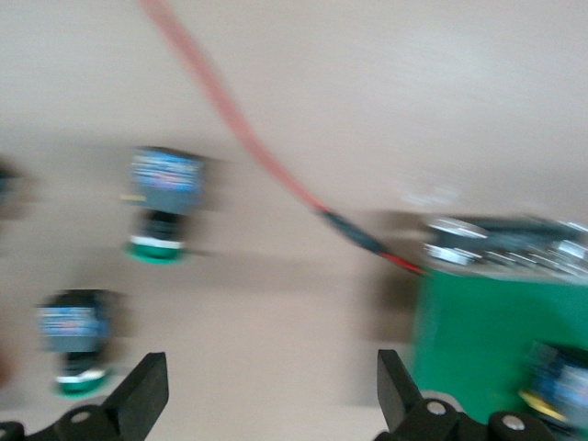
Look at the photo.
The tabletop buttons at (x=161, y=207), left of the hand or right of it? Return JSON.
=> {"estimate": "left"}
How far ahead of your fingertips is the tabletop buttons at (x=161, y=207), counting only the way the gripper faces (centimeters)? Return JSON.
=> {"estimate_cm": 8.2}
